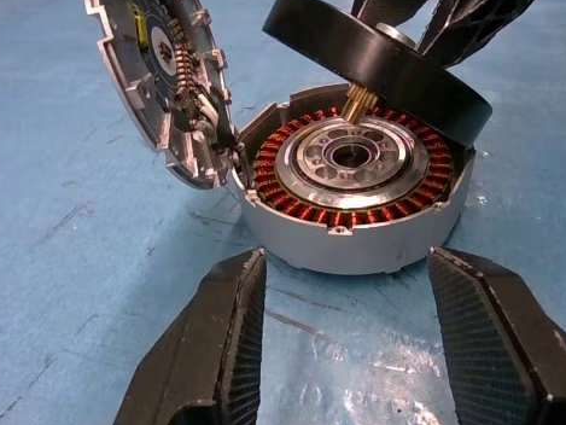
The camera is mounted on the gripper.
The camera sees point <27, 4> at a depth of 46.8 centimeters.
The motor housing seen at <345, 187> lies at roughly 16.9 centimeters from the camera.
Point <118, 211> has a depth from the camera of 22.1 centimeters.
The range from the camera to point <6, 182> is 25.0 centimeters.
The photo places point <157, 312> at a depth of 17.6 centimeters.
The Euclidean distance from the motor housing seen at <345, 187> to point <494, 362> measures 10.4 centimeters.
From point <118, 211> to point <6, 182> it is 7.4 centimeters.
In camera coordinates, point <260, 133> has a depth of 20.4 centimeters.
